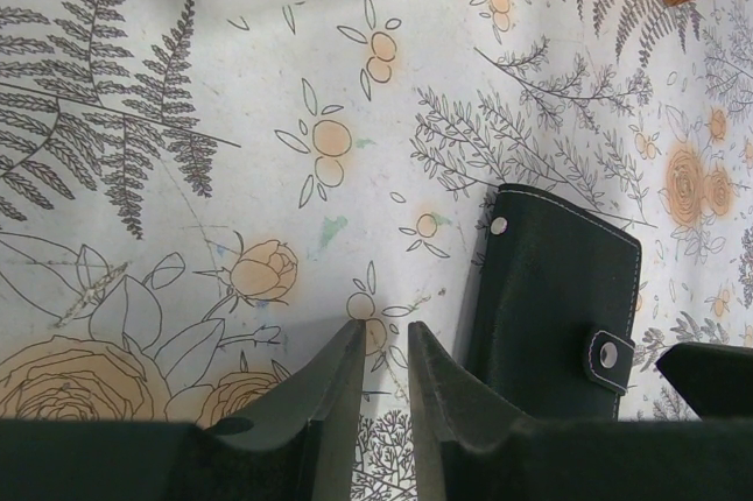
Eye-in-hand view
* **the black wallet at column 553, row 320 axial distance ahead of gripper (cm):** 1.9
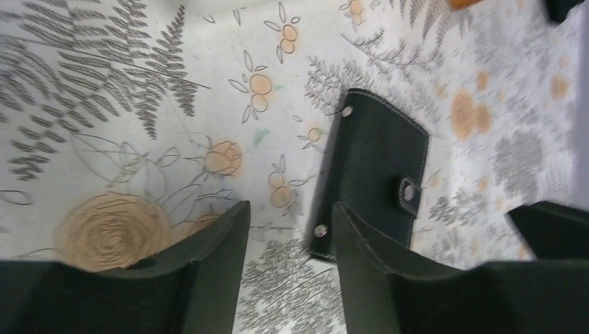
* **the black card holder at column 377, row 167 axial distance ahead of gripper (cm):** 3.9
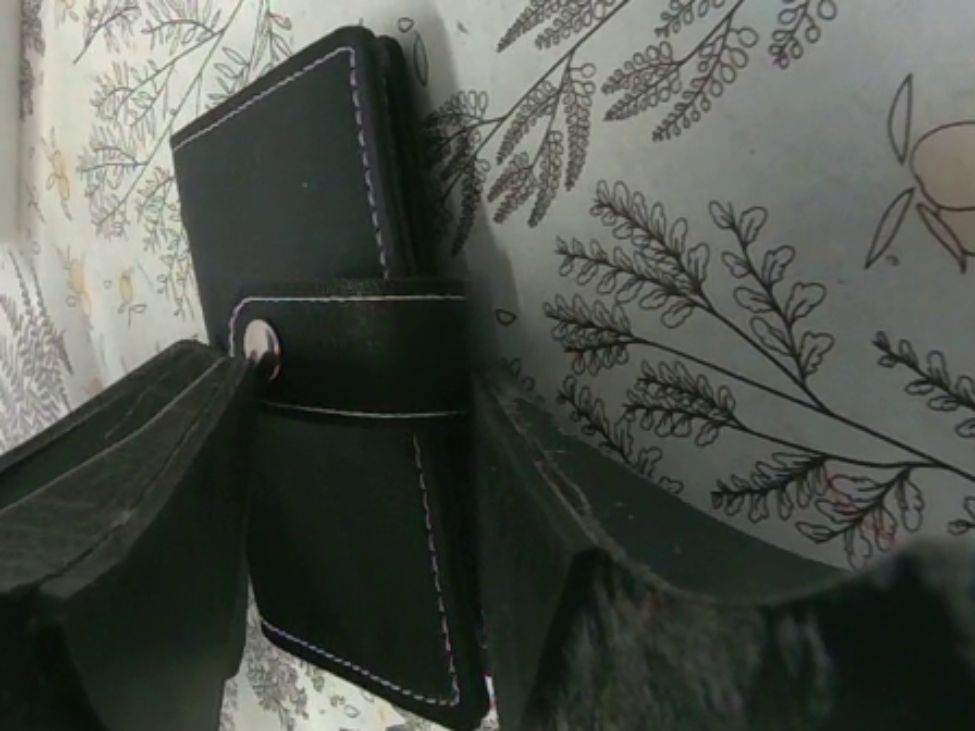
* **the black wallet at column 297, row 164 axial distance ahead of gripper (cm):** 3.2
